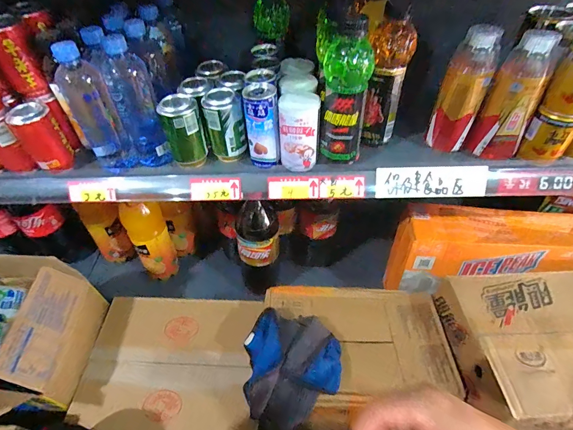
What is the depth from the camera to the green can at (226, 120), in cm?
56.6
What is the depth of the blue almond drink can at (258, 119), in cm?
54.1
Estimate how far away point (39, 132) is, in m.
0.540
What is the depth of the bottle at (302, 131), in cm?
54.1
